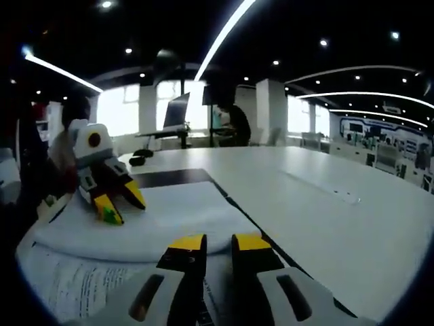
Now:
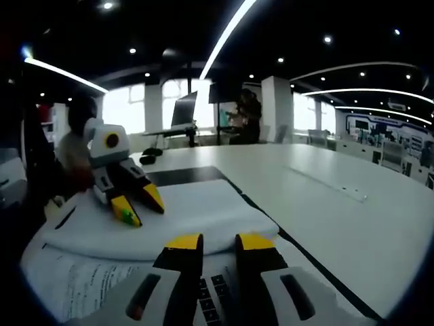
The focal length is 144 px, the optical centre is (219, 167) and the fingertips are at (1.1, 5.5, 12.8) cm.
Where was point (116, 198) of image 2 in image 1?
[99, 197]
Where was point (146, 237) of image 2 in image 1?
[128, 236]
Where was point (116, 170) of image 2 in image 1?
[100, 169]
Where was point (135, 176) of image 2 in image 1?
[117, 173]
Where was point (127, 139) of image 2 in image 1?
[109, 138]
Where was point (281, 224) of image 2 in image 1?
[265, 228]
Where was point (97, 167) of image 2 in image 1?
[81, 167]
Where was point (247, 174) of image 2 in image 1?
[235, 177]
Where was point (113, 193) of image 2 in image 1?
[96, 193]
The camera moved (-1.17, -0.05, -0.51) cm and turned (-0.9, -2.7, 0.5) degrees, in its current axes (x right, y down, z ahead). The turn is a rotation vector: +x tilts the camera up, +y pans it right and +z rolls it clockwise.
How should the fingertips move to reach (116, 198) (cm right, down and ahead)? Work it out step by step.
Match in image 1: (99, 197)
Lens distortion: too large to triangulate
Depth ≈ 15.2 cm
Right of the camera ≈ -13.6 cm
Down from the camera ≈ 4.2 cm
Offset = (right, down, depth) − fingertips = (-13.6, 4.2, 15.2) − (1.1, 5.5, 12.8) = (-14.7, -1.3, 2.4) cm
Between the fingers? no
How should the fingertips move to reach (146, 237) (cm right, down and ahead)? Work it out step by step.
Match in image 1: (128, 236)
Lens distortion: too large to triangulate
Depth ≈ 12.9 cm
Right of the camera ≈ -8.0 cm
Down from the camera ≈ 7.7 cm
Offset = (right, down, depth) − fingertips = (-8.0, 7.7, 12.9) − (1.1, 5.5, 12.8) = (-9.1, 2.2, 0.1) cm
Between the fingers? no
